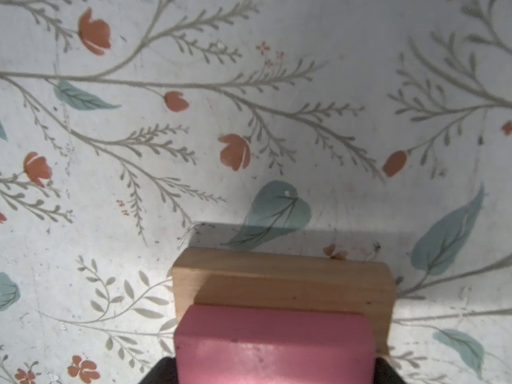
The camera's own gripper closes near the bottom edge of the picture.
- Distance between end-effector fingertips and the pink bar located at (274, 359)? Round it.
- Approximately 1 cm
